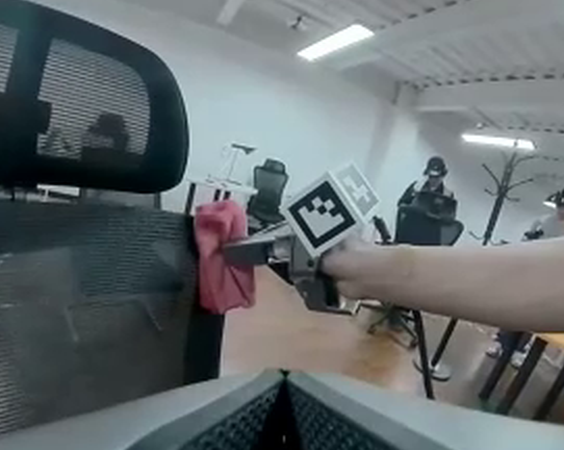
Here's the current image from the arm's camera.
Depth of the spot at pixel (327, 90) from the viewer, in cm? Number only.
395.1

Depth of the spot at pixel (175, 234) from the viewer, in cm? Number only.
32.5

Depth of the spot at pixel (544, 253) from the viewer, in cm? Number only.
25.4

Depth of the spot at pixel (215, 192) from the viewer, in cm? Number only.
357.4

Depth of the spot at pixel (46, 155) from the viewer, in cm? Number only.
21.9

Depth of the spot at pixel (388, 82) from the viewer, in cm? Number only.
414.0

